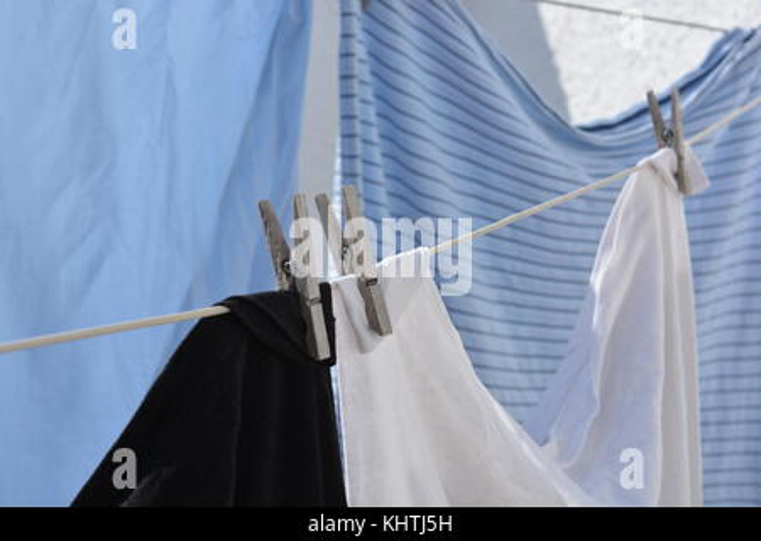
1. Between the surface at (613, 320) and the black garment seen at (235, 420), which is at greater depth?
surface at (613, 320)
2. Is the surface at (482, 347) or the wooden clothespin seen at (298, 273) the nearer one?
wooden clothespin seen at (298, 273)
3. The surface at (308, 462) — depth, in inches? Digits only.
33.0
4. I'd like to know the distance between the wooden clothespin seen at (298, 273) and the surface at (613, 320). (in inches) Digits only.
12.6
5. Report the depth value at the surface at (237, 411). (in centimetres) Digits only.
82.4
